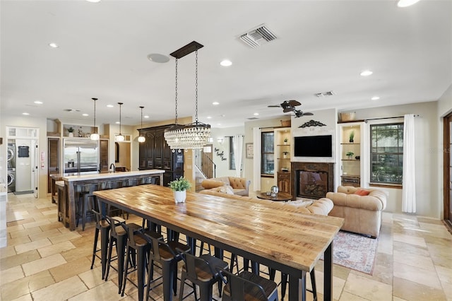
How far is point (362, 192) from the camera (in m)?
4.781
